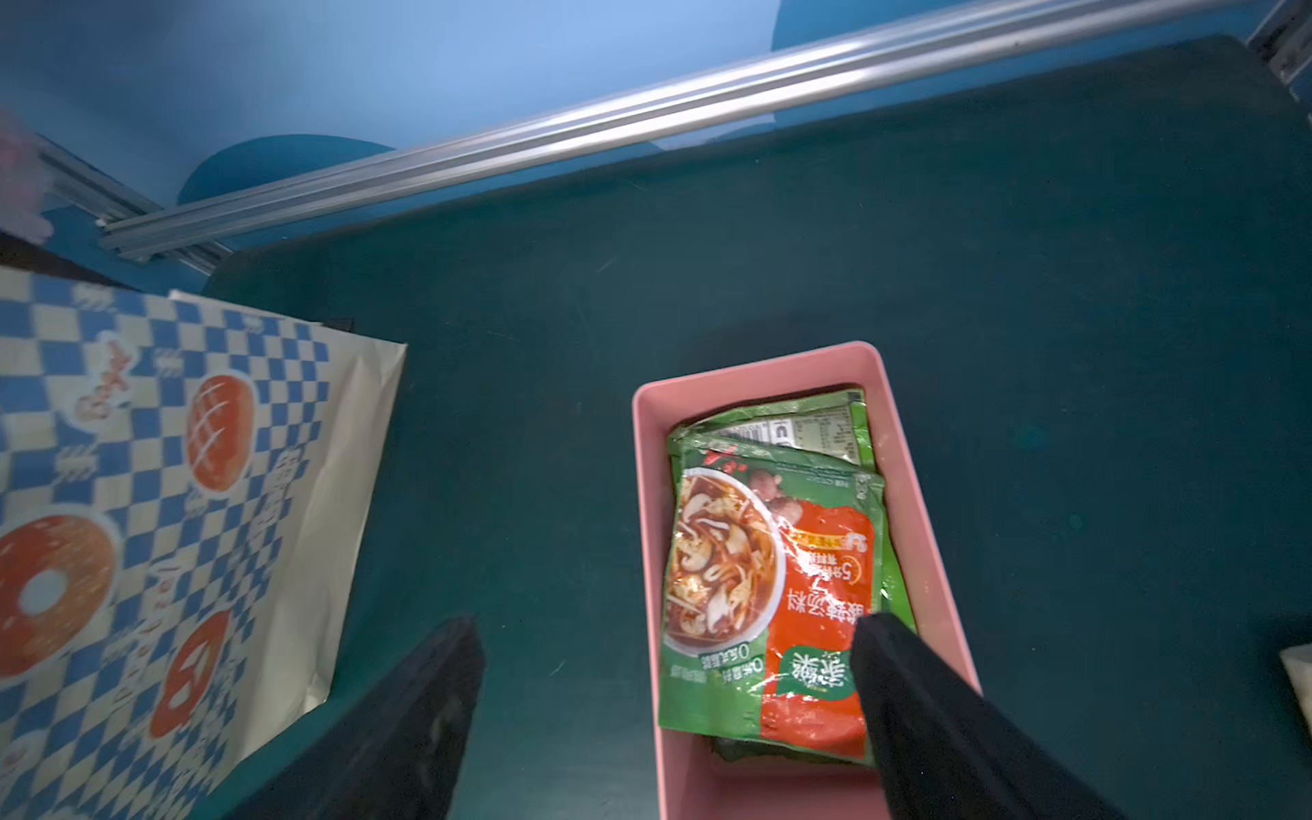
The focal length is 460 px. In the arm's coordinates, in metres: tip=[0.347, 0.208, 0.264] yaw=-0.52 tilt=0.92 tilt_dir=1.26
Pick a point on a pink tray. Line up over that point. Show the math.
Pink tray: pixel (767, 787)
Where the gripper would land: (754, 639)
Gap right in the picture ≈ -0.002 m
Gap up in the picture ≈ -0.075 m
Picture right, in the arm's axes = (cos(yaw), sin(yaw)) = (cos(-0.52), sin(-0.52)) = (0.868, -0.497)
Picture up, in the arm's axes = (-sin(yaw), cos(yaw)) = (0.497, 0.868)
Move = gap right * picture right + gap up * picture up = -0.002 * (0.868, -0.497) + (-0.075) * (0.497, 0.868) = (-0.039, -0.064) m
New position = tip + move = (0.347, 0.208) + (-0.039, -0.064) = (0.308, 0.144) m
Length of the move = sqrt((-0.039)^2 + (-0.064)^2) = 0.075 m
Already lined up (within 0.02 m)? 0.075 >= 0.02, so no
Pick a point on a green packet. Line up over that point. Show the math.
Green packet: pixel (781, 522)
Where the gripper would land: (754, 639)
Gap right in the picture ≈ 0.022 m
Gap up in the picture ≈ 0.062 m
Picture right, in the arm's axes = (cos(yaw), sin(yaw)) = (cos(-0.52), sin(-0.52)) = (0.868, -0.497)
Picture up, in the arm's axes = (-sin(yaw), cos(yaw)) = (0.497, 0.868)
Move = gap right * picture right + gap up * picture up = 0.022 * (0.868, -0.497) + 0.062 * (0.497, 0.868) = (0.050, 0.043) m
New position = tip + move = (0.347, 0.208) + (0.050, 0.043) = (0.397, 0.251) m
Length of the move = sqrt(0.050^2 + 0.043^2) = 0.066 m
Already lined up (within 0.02 m)? 0.066 >= 0.02, so no
